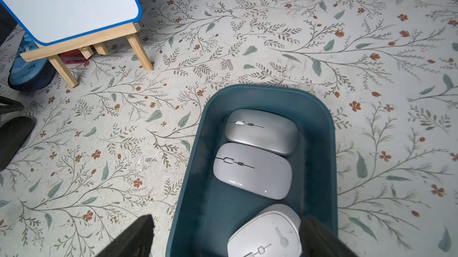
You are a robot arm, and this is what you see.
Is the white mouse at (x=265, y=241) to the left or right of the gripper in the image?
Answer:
Right.
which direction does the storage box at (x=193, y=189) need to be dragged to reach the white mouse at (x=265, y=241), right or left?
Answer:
Right.
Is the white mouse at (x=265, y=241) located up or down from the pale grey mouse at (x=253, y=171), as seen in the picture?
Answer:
Down.
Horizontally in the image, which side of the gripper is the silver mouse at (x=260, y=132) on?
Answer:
Right.
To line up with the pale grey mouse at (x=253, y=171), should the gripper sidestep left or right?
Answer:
Right.
